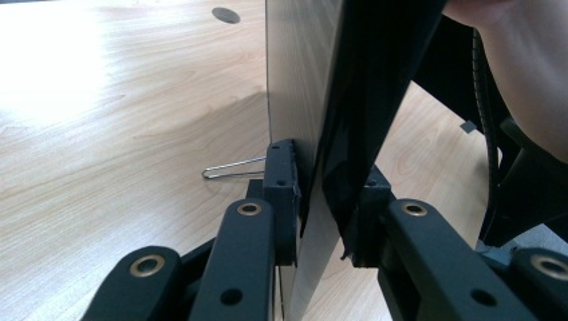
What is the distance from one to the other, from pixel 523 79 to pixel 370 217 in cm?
29.7

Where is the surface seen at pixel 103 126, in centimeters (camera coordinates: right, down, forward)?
(-17.9, -3.4, 28.8)

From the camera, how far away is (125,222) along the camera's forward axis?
241 mm

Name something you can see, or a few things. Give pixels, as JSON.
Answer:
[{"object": "bent wire clip", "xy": [231, 167]}, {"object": "thin board", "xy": [315, 121]}]

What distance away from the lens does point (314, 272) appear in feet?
0.356

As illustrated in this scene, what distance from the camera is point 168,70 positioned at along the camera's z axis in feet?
1.207

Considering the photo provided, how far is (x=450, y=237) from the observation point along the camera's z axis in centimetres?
6.5

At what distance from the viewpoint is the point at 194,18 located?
46.0 cm

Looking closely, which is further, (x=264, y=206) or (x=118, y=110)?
(x=118, y=110)

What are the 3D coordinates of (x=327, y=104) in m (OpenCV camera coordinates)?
(0.009, -0.011, 0.059)

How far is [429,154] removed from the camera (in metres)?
0.458

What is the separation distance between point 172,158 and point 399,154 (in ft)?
1.037

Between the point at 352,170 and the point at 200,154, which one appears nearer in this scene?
the point at 352,170

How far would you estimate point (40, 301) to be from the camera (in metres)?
0.193

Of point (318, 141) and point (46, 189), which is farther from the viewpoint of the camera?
point (46, 189)

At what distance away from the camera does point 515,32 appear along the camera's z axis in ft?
0.806

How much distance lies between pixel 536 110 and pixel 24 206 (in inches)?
18.56

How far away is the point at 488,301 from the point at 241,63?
42.7 centimetres
